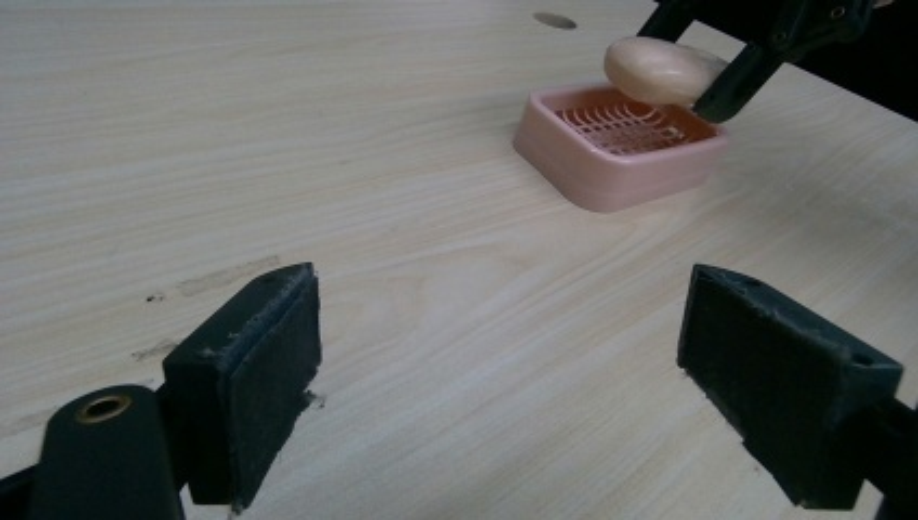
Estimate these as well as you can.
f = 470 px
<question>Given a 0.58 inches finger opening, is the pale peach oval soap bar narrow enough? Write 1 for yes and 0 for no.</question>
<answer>0</answer>
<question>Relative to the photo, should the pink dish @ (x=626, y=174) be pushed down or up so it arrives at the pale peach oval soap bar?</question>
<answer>up</answer>
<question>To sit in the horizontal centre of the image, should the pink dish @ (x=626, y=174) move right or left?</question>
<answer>left</answer>
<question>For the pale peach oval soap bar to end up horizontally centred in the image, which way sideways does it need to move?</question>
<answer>left</answer>
